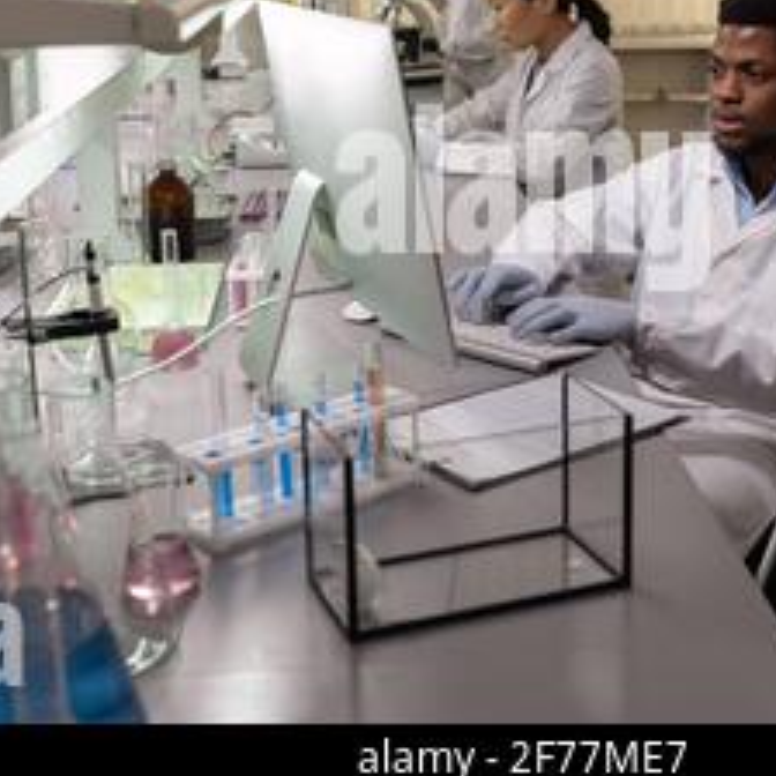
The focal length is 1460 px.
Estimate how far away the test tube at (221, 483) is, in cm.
142.6
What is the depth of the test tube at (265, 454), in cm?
147.6
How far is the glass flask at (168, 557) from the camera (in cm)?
123.6
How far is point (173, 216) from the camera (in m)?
2.52
